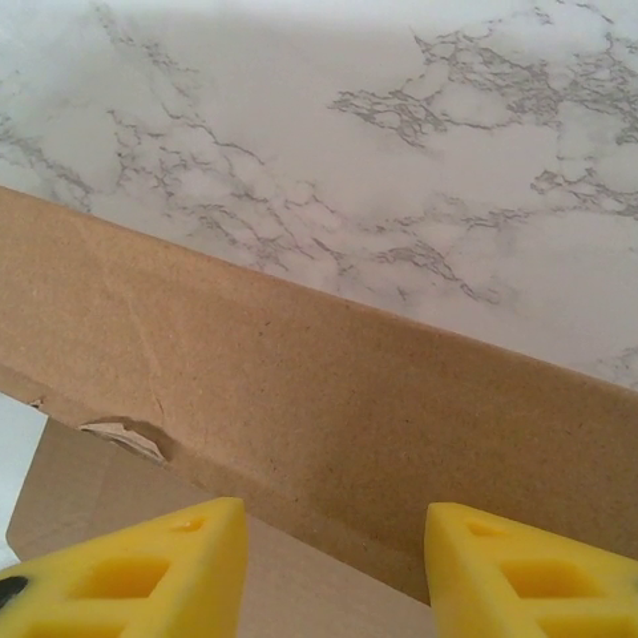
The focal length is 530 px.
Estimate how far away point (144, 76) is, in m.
0.33
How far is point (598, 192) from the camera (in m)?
0.24
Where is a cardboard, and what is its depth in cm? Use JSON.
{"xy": [335, 412], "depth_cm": 11.7}
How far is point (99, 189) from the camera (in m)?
0.33
